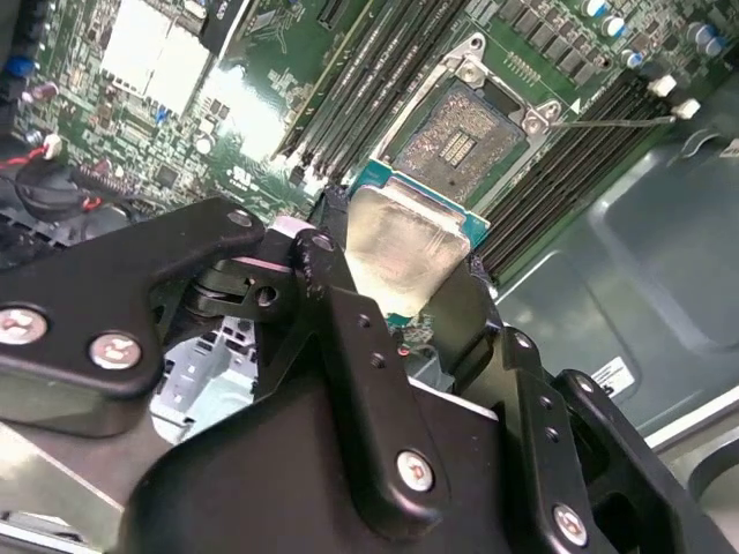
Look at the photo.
### Does point (x=301, y=45) or point (x=382, y=257) sit farther from the camera? Reply in plain English.
Farther: point (x=301, y=45)

### point (x=330, y=61) vs the cpu at (x=398, y=237), which is further away
Reply in plain English.
Point (x=330, y=61) is further.

### Guess how far point (x=420, y=120) is from the lens. Use centimeters. Reply in plain English.
Roughly 25 cm from the viewpoint.

